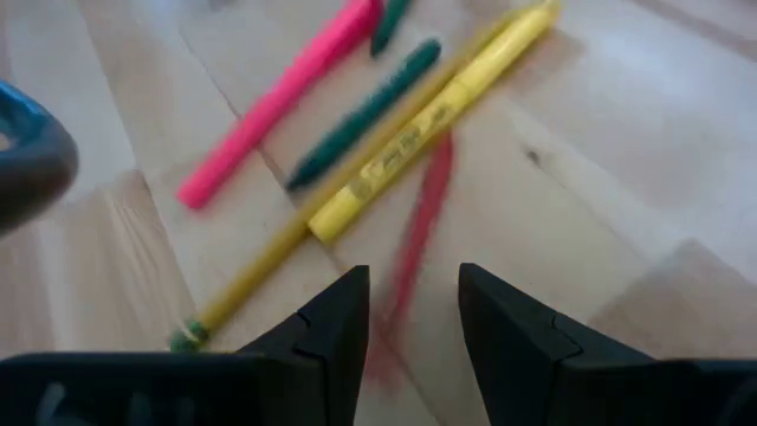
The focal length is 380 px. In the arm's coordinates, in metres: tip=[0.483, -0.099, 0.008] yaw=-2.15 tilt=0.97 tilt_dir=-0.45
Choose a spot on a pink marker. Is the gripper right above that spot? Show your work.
Pink marker: pixel (284, 96)
Spot straight below the gripper: (418, 291)
Offset right in the image ≈ -0.050 m
Offset up in the image ≈ 0.086 m
Image right, in the arm's axes = (cos(yaw), sin(yaw)) = (cos(-2.15), sin(-2.15)) = (-0.547, -0.837)
Image up, in the arm's axes = (-sin(yaw), cos(yaw)) = (0.837, -0.547)
Move = offset right * image right + offset up * image up = -0.050 * (-0.547, -0.837) + 0.086 * (0.837, -0.547) = (0.099, -0.005) m
Target = tip + move = (0.483, -0.099) + (0.099, -0.005) = (0.582, -0.104) m
Distance to move = sqrt(0.099^2 + (-0.005)^2) = 0.099 m
Lined up (within 0.02 m)? 0.099 >= 0.02, so no
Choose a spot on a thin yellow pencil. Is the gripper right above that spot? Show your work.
Thin yellow pencil: pixel (237, 295)
Spot straight below the gripper: (418, 291)
Offset right in the image ≈ -0.057 m
Offset up in the image ≈ 0.002 m
Image right, in the arm's axes = (cos(yaw), sin(yaw)) = (cos(-2.15), sin(-2.15)) = (-0.547, -0.837)
Image up, in the arm's axes = (-sin(yaw), cos(yaw)) = (0.837, -0.547)
Move = offset right * image right + offset up * image up = -0.057 * (-0.547, -0.837) + 0.002 * (0.837, -0.547) = (0.033, 0.047) m
Target = tip + move = (0.483, -0.099) + (0.033, 0.047) = (0.516, -0.052) m
Distance to move = sqrt(0.033^2 + 0.047^2) = 0.057 m
Lined up (within 0.02 m)? 0.057 >= 0.02, so no
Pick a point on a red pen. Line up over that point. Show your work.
Red pen: pixel (421, 213)
Spot straight below the gripper: (418, 291)
Offset right in the image ≈ 0.002 m
Offset up in the image ≈ 0.026 m
Image right, in the arm's axes = (cos(yaw), sin(yaw)) = (cos(-2.15), sin(-2.15)) = (-0.547, -0.837)
Image up, in the arm's axes = (-sin(yaw), cos(yaw)) = (0.837, -0.547)
Move = offset right * image right + offset up * image up = 0.002 * (-0.547, -0.837) + 0.026 * (0.837, -0.547) = (0.021, -0.016) m
Target = tip + move = (0.483, -0.099) + (0.021, -0.016) = (0.504, -0.115) m
Distance to move = sqrt(0.021^2 + (-0.016)^2) = 0.026 m
Lined up already (within 0.02 m)? 0.026 >= 0.02, so no
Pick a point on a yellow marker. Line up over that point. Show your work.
Yellow marker: pixel (438, 107)
Spot straight below the gripper: (418, 291)
Offset right in the image ≈ 0.012 m
Offset up in the image ≈ 0.066 m
Image right, in the arm's axes = (cos(yaw), sin(yaw)) = (cos(-2.15), sin(-2.15)) = (-0.547, -0.837)
Image up, in the arm's axes = (-sin(yaw), cos(yaw)) = (0.837, -0.547)
Move = offset right * image right + offset up * image up = 0.012 * (-0.547, -0.837) + 0.066 * (0.837, -0.547) = (0.049, -0.046) m
Target = tip + move = (0.483, -0.099) + (0.049, -0.046) = (0.532, -0.145) m
Distance to move = sqrt(0.049^2 + (-0.046)^2) = 0.067 m
Lined up already (within 0.02 m)? 0.067 >= 0.02, so no
